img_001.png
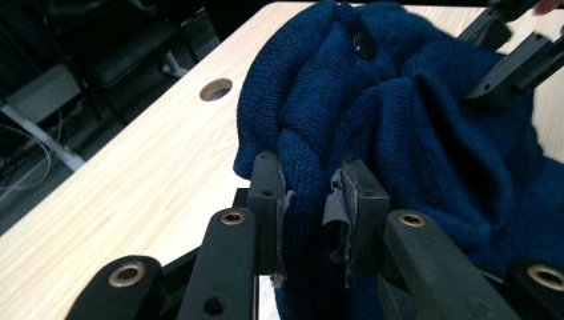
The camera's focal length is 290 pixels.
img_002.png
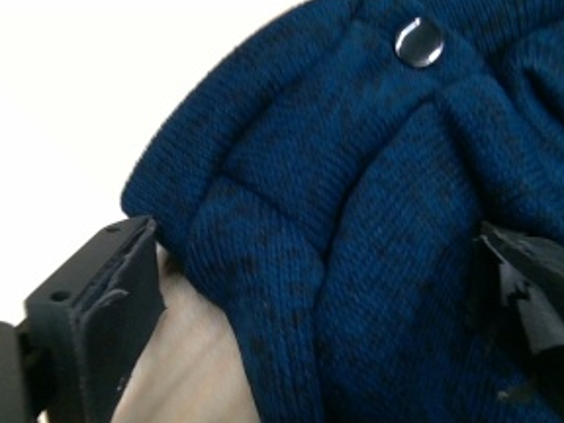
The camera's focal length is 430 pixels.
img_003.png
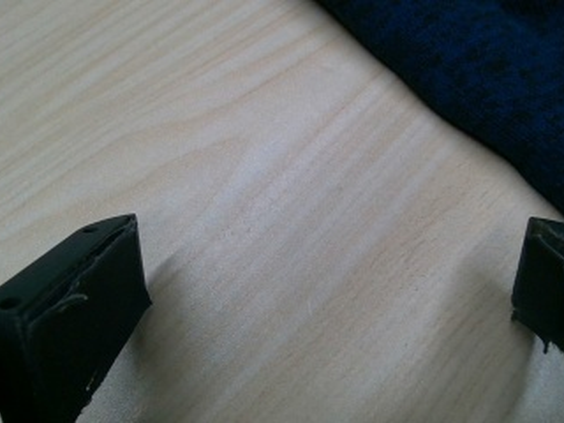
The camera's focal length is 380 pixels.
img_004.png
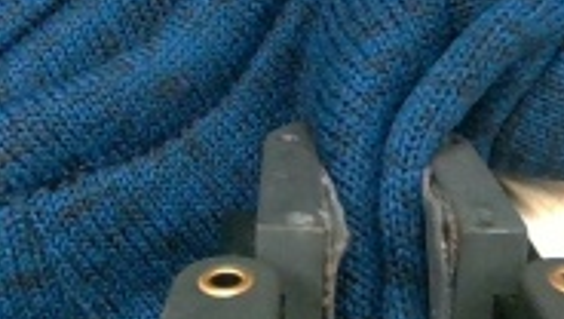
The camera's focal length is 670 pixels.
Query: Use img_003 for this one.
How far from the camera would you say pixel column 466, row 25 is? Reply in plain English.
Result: Pixel column 466, row 25 lies at roughly 12.5 cm from the camera.
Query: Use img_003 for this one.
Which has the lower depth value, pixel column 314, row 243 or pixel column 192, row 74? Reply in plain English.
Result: In the depth comparison of pixel column 314, row 243 and pixel column 192, row 74, the closer one is pixel column 314, row 243.
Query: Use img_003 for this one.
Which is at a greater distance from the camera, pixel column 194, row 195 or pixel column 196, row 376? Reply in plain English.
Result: Between pixel column 196, row 376 and pixel column 194, row 195, the one that lies farther from the camera is pixel column 194, row 195.
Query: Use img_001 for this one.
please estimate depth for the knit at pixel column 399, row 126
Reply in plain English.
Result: The knit at pixel column 399, row 126 has a depth from the camera of 10.1 cm.
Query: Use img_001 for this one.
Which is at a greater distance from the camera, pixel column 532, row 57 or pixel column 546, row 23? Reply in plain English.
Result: Of pixel column 532, row 57 and pixel column 546, row 23, the more distant from the viewpoint is pixel column 546, row 23.
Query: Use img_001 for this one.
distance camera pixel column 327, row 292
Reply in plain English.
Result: Pixel column 327, row 292 is at a depth of 9.1 cm.
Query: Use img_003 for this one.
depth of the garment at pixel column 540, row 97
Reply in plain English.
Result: The depth at the garment at pixel column 540, row 97 is 11.7 cm.
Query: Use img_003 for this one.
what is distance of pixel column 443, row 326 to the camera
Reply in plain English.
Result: Looking through the camera, pixel column 443, row 326 is about 9.9 cm away.
